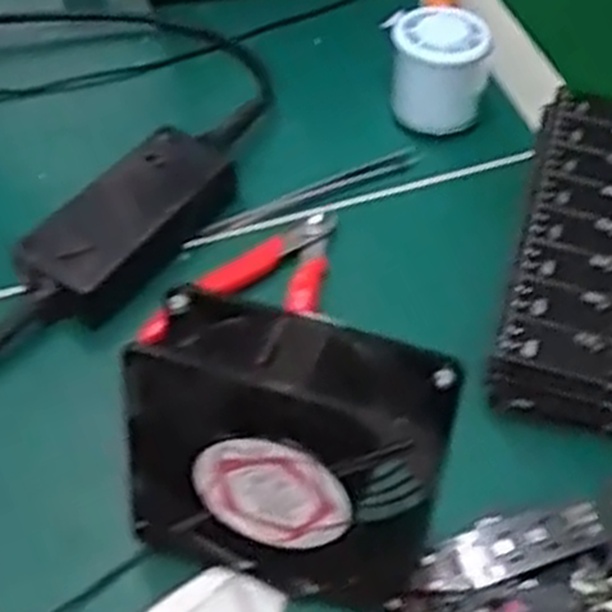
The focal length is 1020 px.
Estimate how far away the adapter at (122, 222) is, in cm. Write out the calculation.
Opposite edges: (30, 289), (214, 145)
True span ≈ 12.2 cm
Apparent span = √((214 - 30)² + (289 - 145)²) = 234 px
Depth = focal length × true span / apparent span = 1020 × 12.2 / 234 = 53.2 cm
